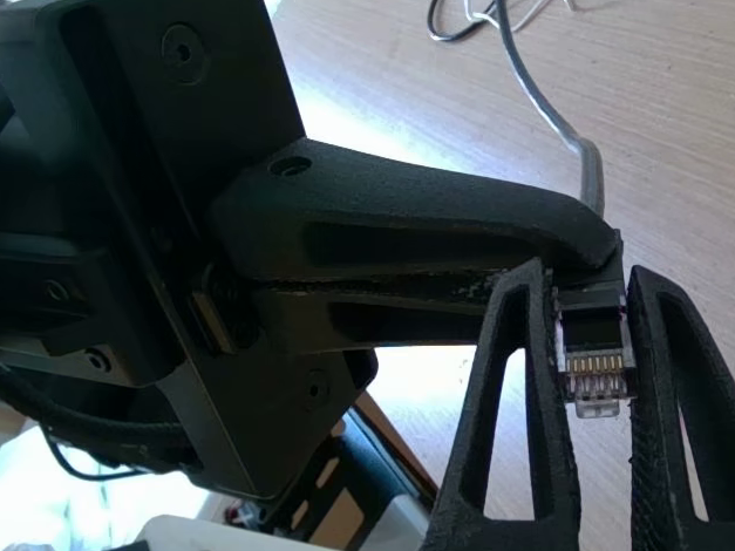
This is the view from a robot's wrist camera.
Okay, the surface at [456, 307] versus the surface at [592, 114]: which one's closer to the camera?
surface at [456, 307]
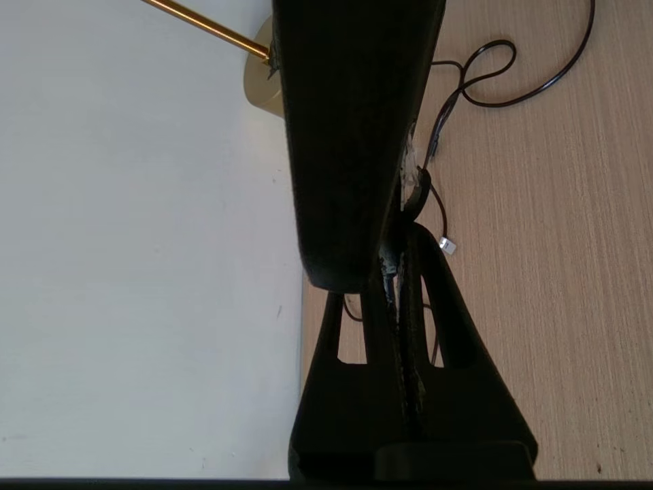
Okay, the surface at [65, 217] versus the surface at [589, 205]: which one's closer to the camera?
surface at [589, 205]
